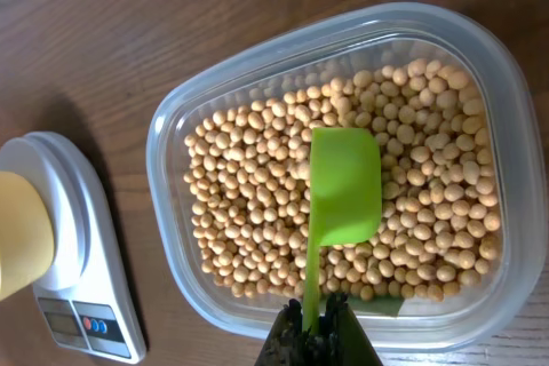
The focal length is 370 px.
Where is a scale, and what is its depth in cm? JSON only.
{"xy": [80, 291], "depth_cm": 34.2}
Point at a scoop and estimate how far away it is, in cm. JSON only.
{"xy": [347, 212], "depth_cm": 11.9}
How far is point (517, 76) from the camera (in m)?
0.099
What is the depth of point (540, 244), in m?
0.104
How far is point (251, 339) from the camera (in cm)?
27.2
